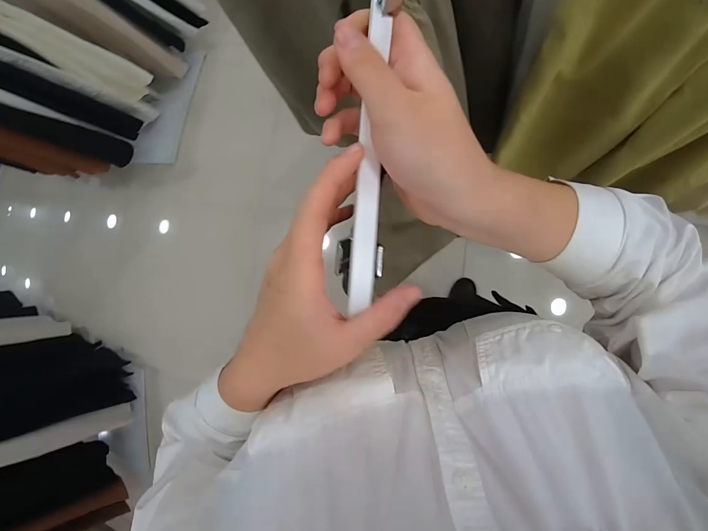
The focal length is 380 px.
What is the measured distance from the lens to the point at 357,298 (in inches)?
7.86

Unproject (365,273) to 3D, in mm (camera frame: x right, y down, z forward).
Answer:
(6, 4, 196)

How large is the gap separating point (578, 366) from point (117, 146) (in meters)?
1.55

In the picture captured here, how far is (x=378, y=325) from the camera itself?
0.20 meters

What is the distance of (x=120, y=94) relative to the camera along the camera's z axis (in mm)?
1132

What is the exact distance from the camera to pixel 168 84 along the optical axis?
4.879 feet

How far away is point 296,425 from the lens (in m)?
0.22

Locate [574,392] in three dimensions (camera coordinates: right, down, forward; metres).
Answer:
(0.127, 0.075, 0.185)

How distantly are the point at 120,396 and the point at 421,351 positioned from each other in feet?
6.11

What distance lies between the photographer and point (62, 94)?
0.95 m

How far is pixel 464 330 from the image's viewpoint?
26.1cm

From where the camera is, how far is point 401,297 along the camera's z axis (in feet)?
0.65

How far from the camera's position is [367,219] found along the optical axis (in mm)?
190

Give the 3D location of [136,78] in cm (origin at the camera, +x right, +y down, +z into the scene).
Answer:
(-88.9, -74.0, 122.2)
